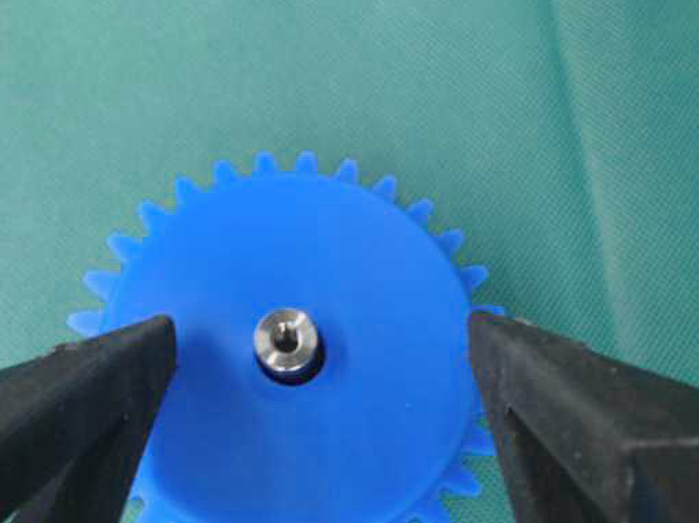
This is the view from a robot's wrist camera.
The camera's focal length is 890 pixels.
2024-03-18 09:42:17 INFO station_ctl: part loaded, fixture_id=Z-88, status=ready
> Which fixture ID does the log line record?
Z-88
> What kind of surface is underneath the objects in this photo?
Green fabric
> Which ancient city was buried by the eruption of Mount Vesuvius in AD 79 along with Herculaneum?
Pompeii
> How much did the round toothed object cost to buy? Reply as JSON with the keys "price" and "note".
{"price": null, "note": "The price can't be told from the photo."}
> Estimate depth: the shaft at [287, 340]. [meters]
Roughly 0.16 meters
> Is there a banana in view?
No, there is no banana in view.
